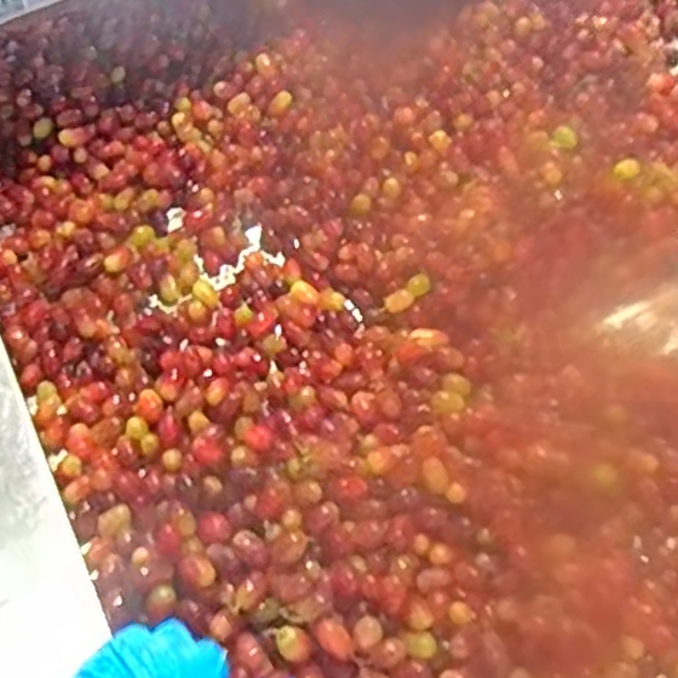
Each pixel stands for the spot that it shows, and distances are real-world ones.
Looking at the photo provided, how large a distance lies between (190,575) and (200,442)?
103 millimetres

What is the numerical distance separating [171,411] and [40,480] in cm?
11.9

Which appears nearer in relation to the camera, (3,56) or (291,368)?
(291,368)

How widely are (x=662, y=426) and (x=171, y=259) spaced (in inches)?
17.78

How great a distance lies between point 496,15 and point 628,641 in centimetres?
68.4

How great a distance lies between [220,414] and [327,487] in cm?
10.9

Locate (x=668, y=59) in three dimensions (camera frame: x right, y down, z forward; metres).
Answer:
(0.383, -0.326, 0.985)

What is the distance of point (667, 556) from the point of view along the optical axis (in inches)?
27.18

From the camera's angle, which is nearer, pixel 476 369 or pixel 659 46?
pixel 476 369

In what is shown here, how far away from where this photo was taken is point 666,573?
685 mm

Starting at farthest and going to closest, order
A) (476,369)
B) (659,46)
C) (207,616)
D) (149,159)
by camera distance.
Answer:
(659,46), (149,159), (476,369), (207,616)

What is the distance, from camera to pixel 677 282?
0.83 m

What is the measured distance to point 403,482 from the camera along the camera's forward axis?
68.3 centimetres

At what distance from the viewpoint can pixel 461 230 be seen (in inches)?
32.10

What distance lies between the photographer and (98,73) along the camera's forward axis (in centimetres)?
91.1

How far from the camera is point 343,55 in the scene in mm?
955

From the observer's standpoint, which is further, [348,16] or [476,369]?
[348,16]

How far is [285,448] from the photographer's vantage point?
0.70 metres

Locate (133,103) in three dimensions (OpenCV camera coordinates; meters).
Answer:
(-0.226, -0.258, 0.890)

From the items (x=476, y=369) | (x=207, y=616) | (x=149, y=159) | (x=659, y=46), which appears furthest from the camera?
(x=659, y=46)

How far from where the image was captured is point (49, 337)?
0.75 m

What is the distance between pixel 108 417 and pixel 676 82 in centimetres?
71.1

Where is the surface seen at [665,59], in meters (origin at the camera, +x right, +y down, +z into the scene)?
(0.379, -0.326, 0.984)
